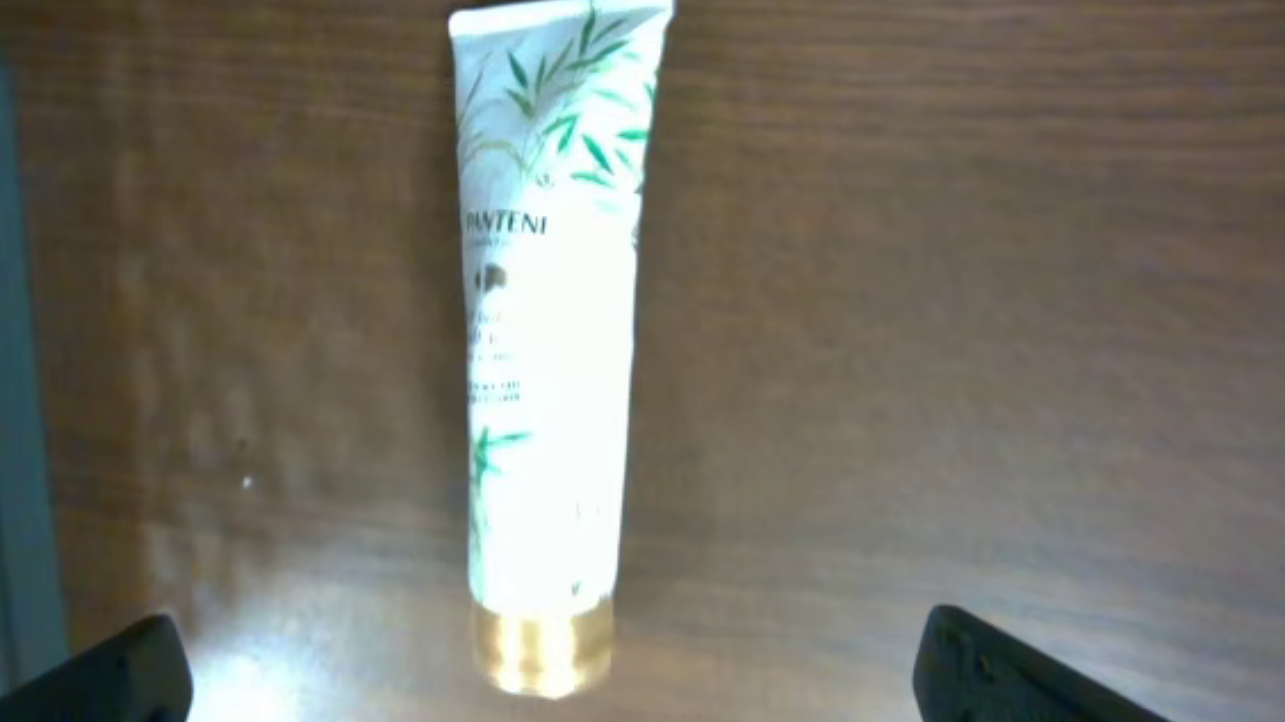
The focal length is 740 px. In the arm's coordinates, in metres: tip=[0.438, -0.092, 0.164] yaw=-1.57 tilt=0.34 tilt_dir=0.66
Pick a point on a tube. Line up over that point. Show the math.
Tube: at (559, 58)
Spot straight below the gripper: (659, 403)
Gap right in the image ≈ -0.030 m
Gap up in the image ≈ 0.105 m
Image right, in the arm's axes = (cos(yaw), sin(yaw)) = (cos(-1.57), sin(-1.57)) = (0.001, -1.000)
Image up, in the arm's axes = (-sin(yaw), cos(yaw)) = (1.000, 0.001)
Move = gap right × image right + gap up × image up = -0.030 × (0.001, -1.000) + 0.105 × (1.000, 0.001) = (0.105, 0.030) m
New position = tip + move = (0.438, -0.092) + (0.105, 0.030) = (0.543, -0.062) m
Distance to move = √(0.105² + 0.030²) = 0.109 m
Lined up before the move (within 0.02 m)? 0.109 ≥ 0.02, so no
